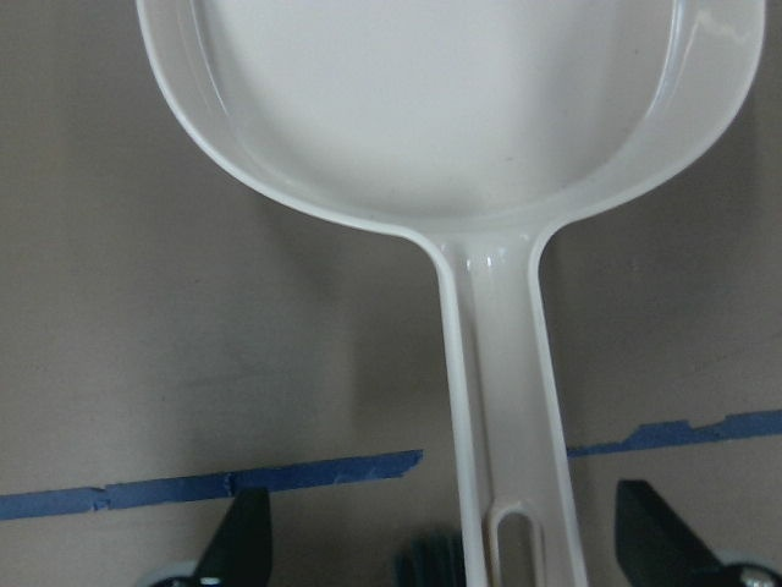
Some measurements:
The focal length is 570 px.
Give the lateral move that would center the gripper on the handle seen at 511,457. Just about 0.020 meters right.
